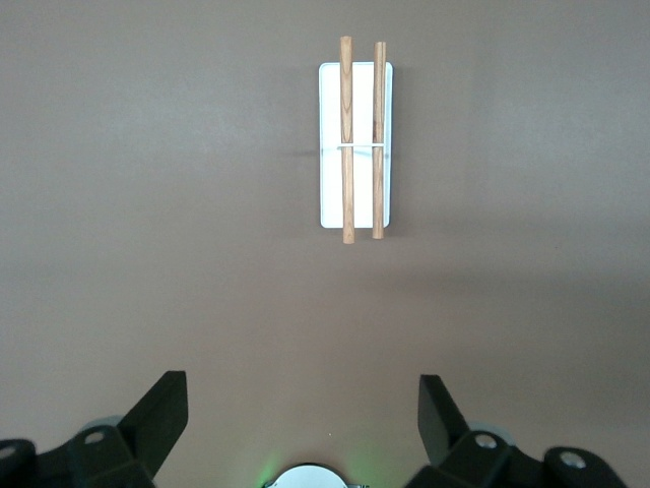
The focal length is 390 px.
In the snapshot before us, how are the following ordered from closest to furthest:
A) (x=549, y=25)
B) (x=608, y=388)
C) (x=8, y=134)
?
(x=549, y=25) < (x=8, y=134) < (x=608, y=388)

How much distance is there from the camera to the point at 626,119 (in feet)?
1.901

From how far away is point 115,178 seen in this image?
616 mm

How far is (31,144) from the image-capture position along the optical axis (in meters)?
0.608

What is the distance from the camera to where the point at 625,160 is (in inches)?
23.28

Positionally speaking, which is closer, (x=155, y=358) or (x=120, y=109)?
(x=120, y=109)

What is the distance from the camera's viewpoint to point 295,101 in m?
0.587

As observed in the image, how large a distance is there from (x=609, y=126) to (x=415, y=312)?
15.91 inches

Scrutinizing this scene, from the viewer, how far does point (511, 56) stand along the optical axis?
0.567 metres

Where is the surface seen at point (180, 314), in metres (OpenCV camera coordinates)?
(-0.249, 0.111, 0.660)

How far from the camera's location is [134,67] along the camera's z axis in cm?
58.2

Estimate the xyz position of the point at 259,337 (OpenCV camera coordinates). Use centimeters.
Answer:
(-11.6, 15.0, 66.6)

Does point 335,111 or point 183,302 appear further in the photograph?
point 183,302

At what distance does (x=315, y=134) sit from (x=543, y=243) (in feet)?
1.305

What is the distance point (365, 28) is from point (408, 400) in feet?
1.962

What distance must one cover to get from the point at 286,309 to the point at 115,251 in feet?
0.972

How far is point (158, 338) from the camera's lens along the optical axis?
0.670 meters
